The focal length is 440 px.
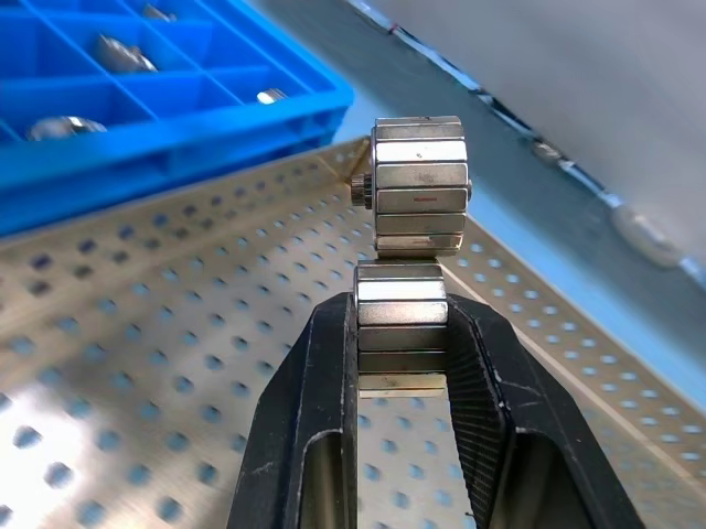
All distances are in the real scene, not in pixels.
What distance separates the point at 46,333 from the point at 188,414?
5.7 centimetres

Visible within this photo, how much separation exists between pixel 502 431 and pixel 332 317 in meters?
0.036

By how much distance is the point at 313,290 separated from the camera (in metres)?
0.217

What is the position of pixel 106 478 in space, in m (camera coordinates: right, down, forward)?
(-0.073, 0.065, 0.130)

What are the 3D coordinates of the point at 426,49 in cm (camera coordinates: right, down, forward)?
(11.5, -31.2, 61.6)

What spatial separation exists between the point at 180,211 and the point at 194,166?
0.020 m

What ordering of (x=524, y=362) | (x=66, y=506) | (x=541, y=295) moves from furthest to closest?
(x=541, y=295), (x=66, y=506), (x=524, y=362)

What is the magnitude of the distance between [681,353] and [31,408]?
1.421 ft

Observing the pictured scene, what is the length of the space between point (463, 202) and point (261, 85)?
230 mm

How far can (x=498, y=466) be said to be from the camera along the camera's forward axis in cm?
6.3

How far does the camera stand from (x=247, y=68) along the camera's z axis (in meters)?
0.271

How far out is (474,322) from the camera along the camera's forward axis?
82 millimetres

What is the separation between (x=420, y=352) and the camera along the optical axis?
0.313ft

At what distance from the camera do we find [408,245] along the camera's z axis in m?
0.103

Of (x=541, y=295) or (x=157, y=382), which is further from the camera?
(x=541, y=295)

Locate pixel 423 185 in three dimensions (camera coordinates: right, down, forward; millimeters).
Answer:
(17, -18, 96)

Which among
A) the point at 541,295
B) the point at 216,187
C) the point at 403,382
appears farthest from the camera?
the point at 541,295

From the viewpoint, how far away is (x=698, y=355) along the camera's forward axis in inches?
14.40

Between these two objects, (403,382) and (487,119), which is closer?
(403,382)

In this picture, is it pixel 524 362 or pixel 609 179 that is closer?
pixel 524 362

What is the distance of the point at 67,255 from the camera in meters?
0.146

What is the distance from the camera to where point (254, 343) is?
18.4cm

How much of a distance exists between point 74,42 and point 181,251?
0.131 m
